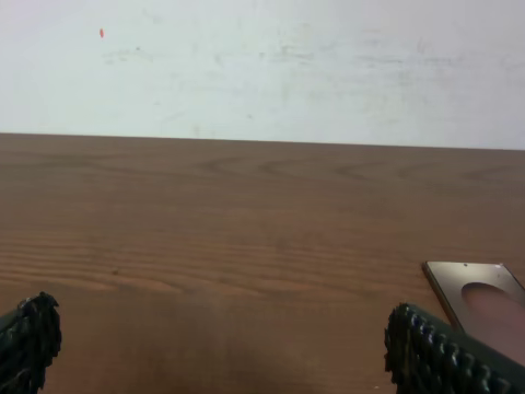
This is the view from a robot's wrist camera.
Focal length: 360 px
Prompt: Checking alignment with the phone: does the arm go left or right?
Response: Right

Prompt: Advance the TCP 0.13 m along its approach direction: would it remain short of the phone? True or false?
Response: True

